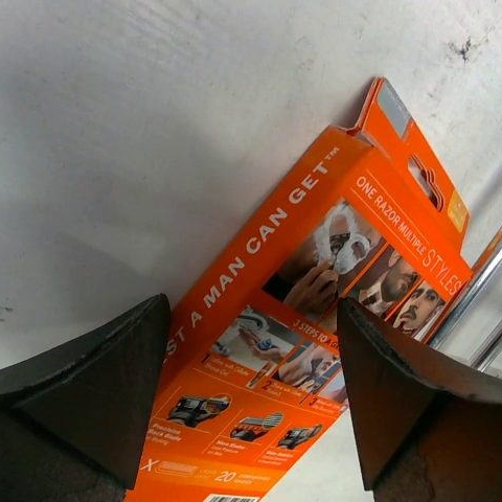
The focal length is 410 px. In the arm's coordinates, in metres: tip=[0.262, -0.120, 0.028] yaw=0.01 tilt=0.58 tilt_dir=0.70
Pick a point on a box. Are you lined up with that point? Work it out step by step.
Box: pixel (301, 303)
Going straight down, the gripper lands at: (253, 303)
Gap right in the picture ≈ 0.015 m
Gap up in the picture ≈ 0.000 m
Picture right, in the arm's axes = (cos(yaw), sin(yaw)) = (cos(0.01), sin(0.01)) = (1.000, 0.010)
Picture up, in the arm's axes = (-sin(yaw), cos(yaw)) = (-0.010, 1.000)
Move = gap right × picture right + gap up × picture up = 0.015 × (1.000, 0.010) + 0.000 × (-0.010, 1.000) = (0.015, 0.000) m
New position = tip + move = (0.262, -0.120) + (0.015, 0.000) = (0.277, -0.120) m
Length of the move = √(0.015² + 0.000²) = 0.015 m
Lined up (within 0.02 m)? 0.015 < 0.02, so yes
